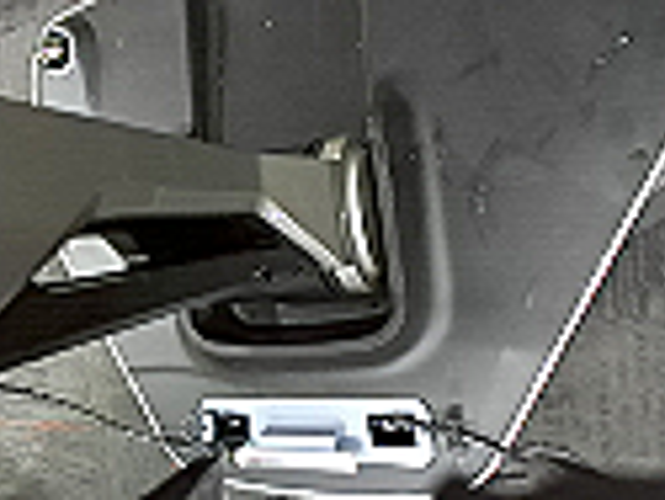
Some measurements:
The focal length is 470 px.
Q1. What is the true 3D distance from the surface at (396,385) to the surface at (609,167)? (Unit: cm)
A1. approx 23.5 centimeters

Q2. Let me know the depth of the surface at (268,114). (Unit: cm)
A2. Approximately 47.7 centimeters.

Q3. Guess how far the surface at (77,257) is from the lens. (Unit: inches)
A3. About 20.4 inches from the camera.

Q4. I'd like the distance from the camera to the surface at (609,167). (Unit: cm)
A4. That's 35.2 centimeters.

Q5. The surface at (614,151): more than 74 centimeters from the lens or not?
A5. No.

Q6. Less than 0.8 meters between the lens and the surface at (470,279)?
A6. Yes.

